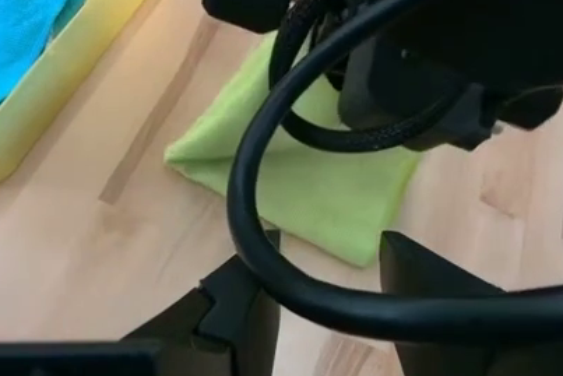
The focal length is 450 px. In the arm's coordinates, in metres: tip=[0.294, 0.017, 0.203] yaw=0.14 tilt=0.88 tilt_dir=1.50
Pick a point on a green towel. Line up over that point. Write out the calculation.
Green towel: at (331, 194)
Spot straight below the gripper: (228, 352)
Gap right in the picture ~ 0.068 m
Gap up in the picture ~ 0.112 m
Picture right, in the arm's axes = (cos(yaw), sin(yaw)) = (cos(0.14), sin(0.14)) = (0.990, 0.140)
Picture up, in the arm's axes = (-sin(yaw), cos(yaw)) = (-0.140, 0.990)
Move = gap right * picture right + gap up * picture up = 0.068 * (0.990, 0.140) + 0.112 * (-0.140, 0.990) = (0.052, 0.120) m
Goal = tip + move = (0.294, 0.017) + (0.052, 0.120) = (0.346, 0.137) m
Length of the move = sqrt(0.052**2 + 0.120**2) = 0.131 m
Already lined up (within 0.02 m)? 0.131 >= 0.02, so no
